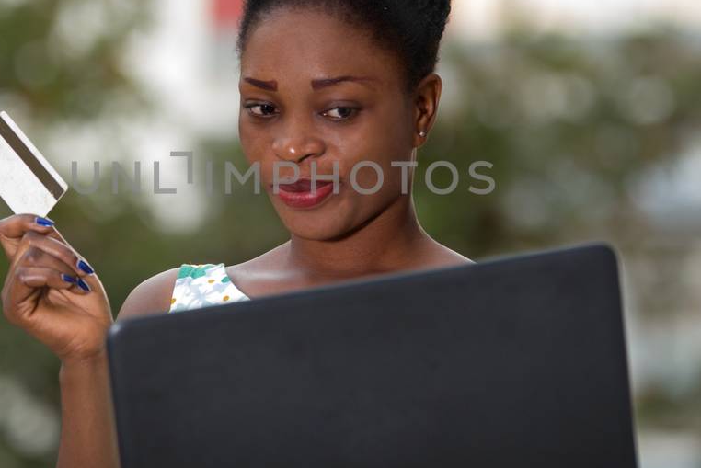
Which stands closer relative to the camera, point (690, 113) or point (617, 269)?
point (617, 269)

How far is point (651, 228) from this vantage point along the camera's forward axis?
105ft

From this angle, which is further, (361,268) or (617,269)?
(361,268)

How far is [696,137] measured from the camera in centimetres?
3151

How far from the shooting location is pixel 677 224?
5058cm

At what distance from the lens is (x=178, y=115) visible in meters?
23.6

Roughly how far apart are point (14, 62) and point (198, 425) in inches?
684

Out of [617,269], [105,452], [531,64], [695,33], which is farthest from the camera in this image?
[695,33]

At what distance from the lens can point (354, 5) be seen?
10.5 feet

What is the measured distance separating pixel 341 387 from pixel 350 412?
0.07 feet

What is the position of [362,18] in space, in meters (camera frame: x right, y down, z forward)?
(0.01, -0.20, 3.19)

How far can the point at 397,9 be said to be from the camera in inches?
127

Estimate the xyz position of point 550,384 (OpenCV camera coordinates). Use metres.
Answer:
(0.15, 0.12, 2.67)

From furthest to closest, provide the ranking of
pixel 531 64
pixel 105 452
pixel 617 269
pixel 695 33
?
pixel 695 33
pixel 531 64
pixel 105 452
pixel 617 269

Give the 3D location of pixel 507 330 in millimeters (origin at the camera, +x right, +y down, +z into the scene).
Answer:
(120, 74, 2661)

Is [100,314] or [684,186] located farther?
[684,186]

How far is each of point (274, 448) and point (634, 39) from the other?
27.7 meters

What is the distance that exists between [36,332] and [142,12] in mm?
17709

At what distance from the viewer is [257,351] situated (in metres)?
2.66

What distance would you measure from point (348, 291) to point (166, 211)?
20.2 metres

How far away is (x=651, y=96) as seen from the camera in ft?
98.8

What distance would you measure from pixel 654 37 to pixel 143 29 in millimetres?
10780

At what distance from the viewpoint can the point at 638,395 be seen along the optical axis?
29.5 m
